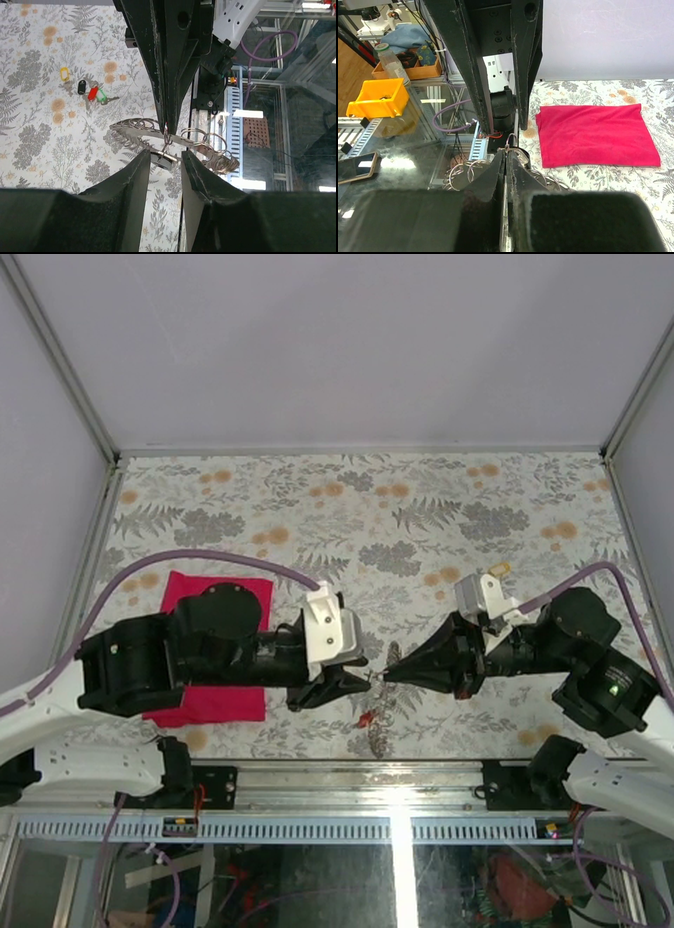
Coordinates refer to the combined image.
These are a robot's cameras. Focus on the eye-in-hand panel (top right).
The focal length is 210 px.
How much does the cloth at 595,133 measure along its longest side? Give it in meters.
0.296
